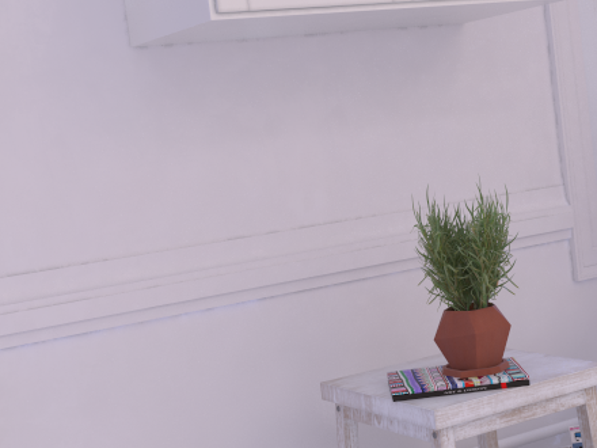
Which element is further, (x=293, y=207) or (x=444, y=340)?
(x=293, y=207)

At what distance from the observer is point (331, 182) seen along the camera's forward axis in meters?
2.61

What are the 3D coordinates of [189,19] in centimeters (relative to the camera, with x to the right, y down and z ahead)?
(-19, -36, 213)

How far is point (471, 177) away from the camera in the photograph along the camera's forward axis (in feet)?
9.15

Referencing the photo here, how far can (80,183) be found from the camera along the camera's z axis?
2344 millimetres

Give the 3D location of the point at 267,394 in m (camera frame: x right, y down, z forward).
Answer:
(-0.06, 0.36, 2.54)

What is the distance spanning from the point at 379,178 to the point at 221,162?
0.38m

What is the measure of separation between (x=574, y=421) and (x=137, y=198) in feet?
3.95

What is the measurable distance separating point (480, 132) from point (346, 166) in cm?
38

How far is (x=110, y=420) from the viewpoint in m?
2.38

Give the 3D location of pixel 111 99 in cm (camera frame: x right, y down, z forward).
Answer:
(-37, -24, 237)

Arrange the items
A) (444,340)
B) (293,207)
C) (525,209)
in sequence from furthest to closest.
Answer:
(525,209), (293,207), (444,340)

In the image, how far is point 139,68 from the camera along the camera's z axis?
2399mm

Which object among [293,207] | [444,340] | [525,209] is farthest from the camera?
[525,209]

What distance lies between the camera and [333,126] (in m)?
2.61

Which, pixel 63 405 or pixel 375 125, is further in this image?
pixel 375 125

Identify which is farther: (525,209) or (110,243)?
(525,209)

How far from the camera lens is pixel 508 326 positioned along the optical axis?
218 cm

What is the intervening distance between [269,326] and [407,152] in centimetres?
51

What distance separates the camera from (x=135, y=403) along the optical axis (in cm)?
240

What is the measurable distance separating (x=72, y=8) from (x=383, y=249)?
33.1 inches

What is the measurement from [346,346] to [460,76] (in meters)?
0.68

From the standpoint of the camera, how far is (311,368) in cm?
259
